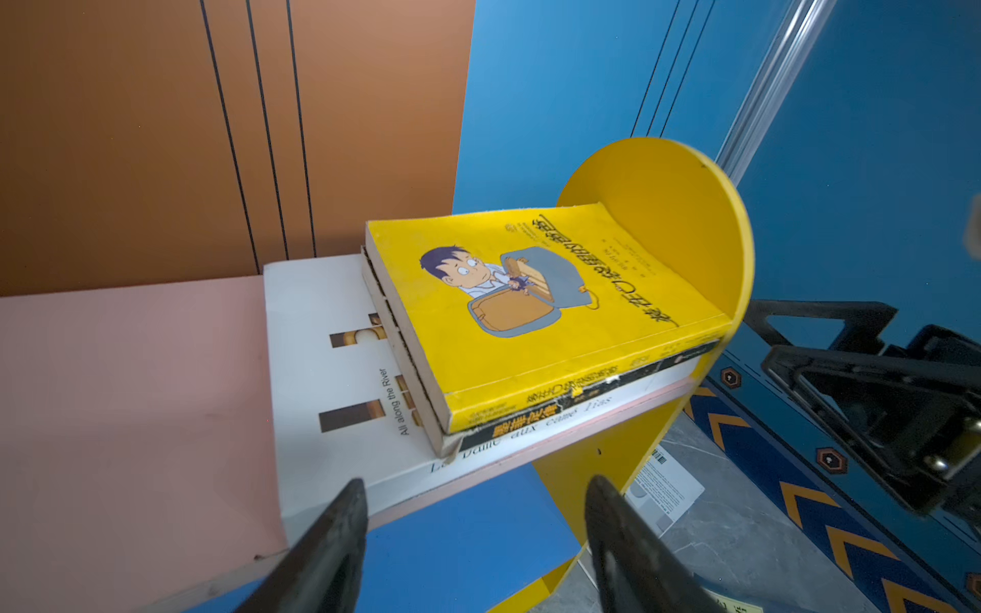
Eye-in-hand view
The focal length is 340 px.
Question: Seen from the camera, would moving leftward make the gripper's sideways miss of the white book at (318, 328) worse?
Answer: no

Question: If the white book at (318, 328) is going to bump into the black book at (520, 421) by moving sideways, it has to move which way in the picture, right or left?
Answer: right

